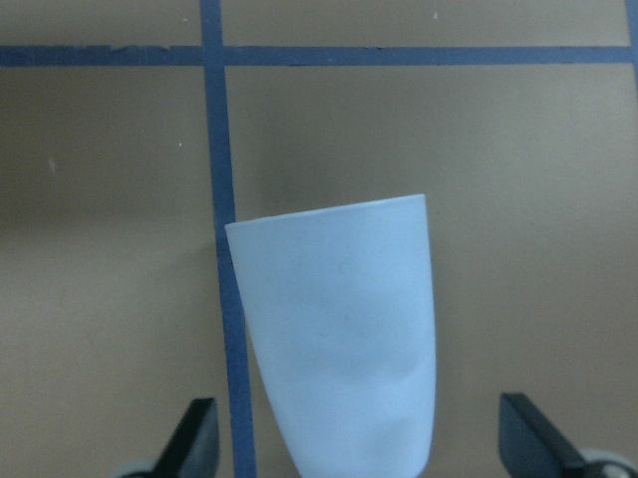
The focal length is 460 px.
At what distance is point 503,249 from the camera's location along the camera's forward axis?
0.237 metres

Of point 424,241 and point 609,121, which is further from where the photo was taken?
point 609,121

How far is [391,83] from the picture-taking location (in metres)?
0.233

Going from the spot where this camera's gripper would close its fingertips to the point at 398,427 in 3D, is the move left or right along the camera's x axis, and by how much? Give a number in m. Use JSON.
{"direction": "right", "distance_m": 0.019}

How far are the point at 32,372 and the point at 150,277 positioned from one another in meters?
0.063

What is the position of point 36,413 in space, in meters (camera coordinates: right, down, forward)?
(-0.123, 0.075, 0.199)

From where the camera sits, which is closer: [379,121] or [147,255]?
[147,255]

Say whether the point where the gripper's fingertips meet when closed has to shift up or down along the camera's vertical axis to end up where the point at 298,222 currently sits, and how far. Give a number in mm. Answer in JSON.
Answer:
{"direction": "up", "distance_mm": 64}

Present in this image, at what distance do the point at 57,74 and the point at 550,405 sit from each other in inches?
11.28

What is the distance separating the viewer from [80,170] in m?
0.208

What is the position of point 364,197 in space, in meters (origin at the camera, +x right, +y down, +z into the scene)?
(0.021, -0.020, 0.227)

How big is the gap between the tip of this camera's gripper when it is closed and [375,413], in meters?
0.027

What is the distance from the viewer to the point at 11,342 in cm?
19.9

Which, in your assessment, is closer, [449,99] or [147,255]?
[147,255]

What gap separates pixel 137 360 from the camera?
0.206m

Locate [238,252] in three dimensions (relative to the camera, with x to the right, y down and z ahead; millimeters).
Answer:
(-34, 6, 191)

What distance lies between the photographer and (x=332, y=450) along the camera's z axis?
186 millimetres

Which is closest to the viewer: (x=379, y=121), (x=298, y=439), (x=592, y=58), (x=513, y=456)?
(x=513, y=456)

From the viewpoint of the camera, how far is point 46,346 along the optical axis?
0.659 ft

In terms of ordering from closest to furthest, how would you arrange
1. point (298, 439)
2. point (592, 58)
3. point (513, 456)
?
point (513, 456) < point (298, 439) < point (592, 58)

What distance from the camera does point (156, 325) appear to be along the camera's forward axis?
209 mm

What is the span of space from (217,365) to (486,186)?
159mm

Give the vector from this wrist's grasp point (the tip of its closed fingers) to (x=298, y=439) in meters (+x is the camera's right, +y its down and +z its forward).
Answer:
(-0.021, 0.025, 0.031)

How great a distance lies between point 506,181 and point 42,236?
0.223m

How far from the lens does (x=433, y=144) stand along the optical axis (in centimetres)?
23.5

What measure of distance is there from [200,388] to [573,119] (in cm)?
23.4

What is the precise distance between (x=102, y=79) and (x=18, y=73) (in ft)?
0.118
